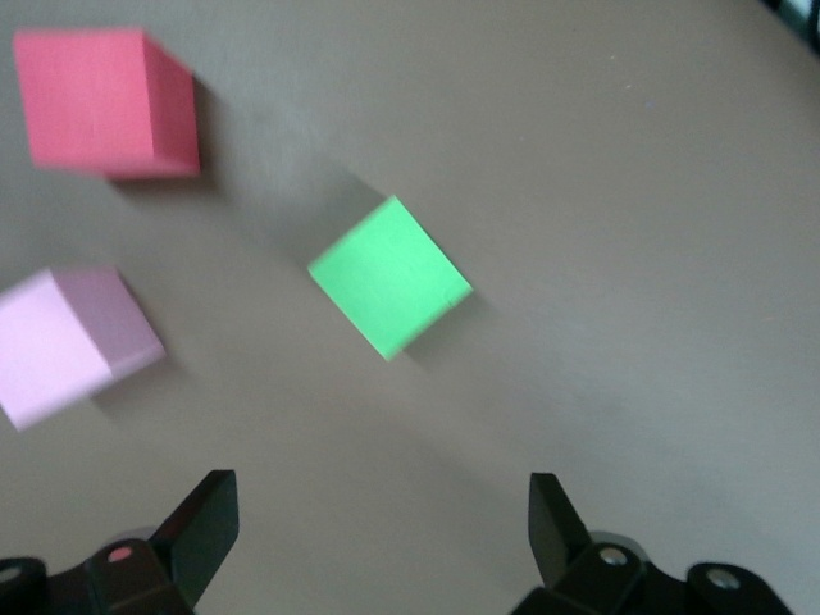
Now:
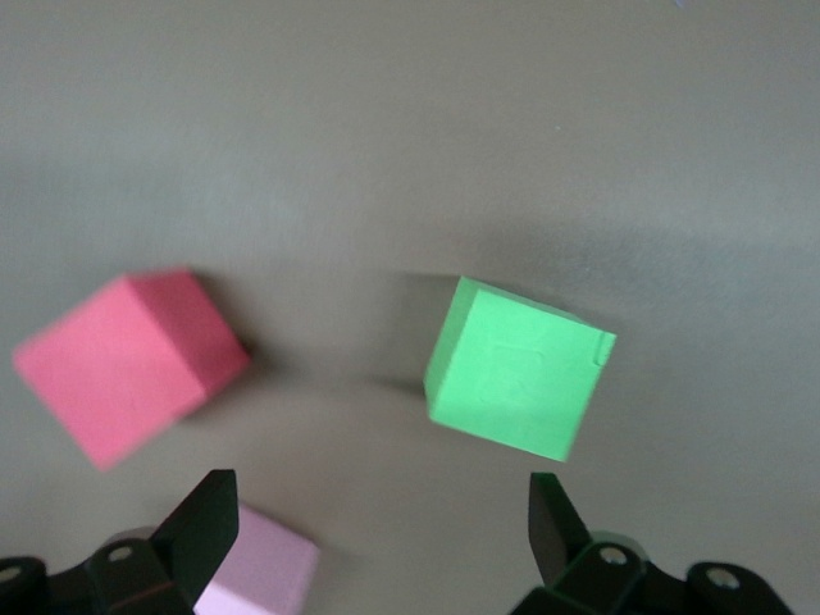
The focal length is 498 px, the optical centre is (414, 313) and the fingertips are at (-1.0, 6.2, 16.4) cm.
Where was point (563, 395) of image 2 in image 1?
[410, 307]
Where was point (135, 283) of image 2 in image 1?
[147, 44]
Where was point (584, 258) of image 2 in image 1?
[487, 241]
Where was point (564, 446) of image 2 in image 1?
[392, 346]
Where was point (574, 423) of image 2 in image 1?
[409, 333]
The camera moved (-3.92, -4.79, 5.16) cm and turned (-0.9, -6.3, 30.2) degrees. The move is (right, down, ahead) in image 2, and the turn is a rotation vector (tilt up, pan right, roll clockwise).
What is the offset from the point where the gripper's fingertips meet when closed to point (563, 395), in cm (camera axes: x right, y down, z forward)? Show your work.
Same point in image 1: (410, 307)
Lens distortion: small
Without the rotation = (410, 307) rotated by (0.9, 6.3, -30.2) degrees = (458, 288)
Shift in y = 288 - 395 = -107 px
Pixels from centre = 288 - 313 = -25 px
Depth = (focal length * move down - pixels from centre * move ahead) / shift = (498 * (-4.79) - (-25) * 5.16) / (-107) = (-2385.42 - (-129)) / (-107) = -2256.42 / (-107) = 21.1 cm
Right of the camera = (x - centre x) * depth / focal length = (563 - 414) * 21.1 / 498 = 6.3 cm
Down from the camera = (y - centre y) * depth / focal length = (395 - 313) * 21.1 / 498 = 3.5 cm
From the fingertips = (right, down, depth) - fingertips = (6.3, 3.5, 21.1) - (-1.0, 6.2, 16.4) = (7.3, -2.7, 4.7) cm
Would the fingertips close on that exact spot? no
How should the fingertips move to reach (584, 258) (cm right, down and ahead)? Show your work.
Same point in image 1: (487, 241)
Lens distortion: small
Without the rotation = (487, 241) rotated by (0.9, 6.3, -30.2) degrees = (492, 190)
Shift in x = 492 - 584 = -92 px
Pixels from centre = 492 - 414 = 78 px
Depth = (focal length * move right - pixels from centre * move ahead) / shift = (498 * (-3.92) - 78 * 5.16) / (-92) = (-1952.16 - 402.48) / (-92) = -2354.64 / (-92) = 25.6 cm
Right of the camera = (x - centre x) * depth / focal length = (584 - 414) * 25.6 / 498 = 8.7 cm
Down from the camera = (y - centre y) * depth / focal length = (258 - 313) * 25.6 / 498 = -2.8 cm
From the fingertips = (right, down, depth) - fingertips = (8.7, -2.8, 25.6) - (-1.0, 6.2, 16.4) = (9.7, -9.0, 9.2) cm
Would the fingertips close on that exact spot? no
